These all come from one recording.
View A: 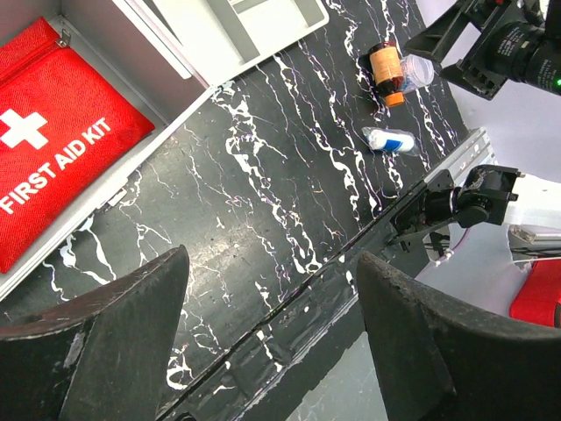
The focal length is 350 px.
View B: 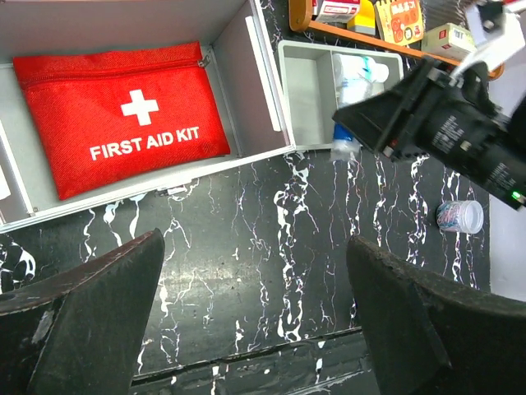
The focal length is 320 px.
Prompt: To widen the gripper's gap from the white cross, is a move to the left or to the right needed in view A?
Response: Right

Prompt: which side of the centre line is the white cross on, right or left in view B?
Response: Left

